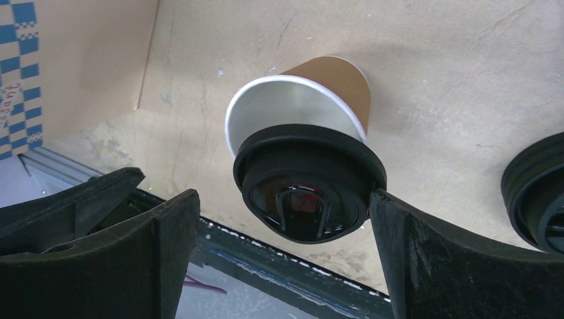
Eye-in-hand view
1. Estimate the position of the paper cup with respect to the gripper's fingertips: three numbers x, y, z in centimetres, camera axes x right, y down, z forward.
1.4, -5.4, -0.8
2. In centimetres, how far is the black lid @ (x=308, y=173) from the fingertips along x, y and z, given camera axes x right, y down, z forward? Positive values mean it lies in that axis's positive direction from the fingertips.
1.1, -1.1, -1.5
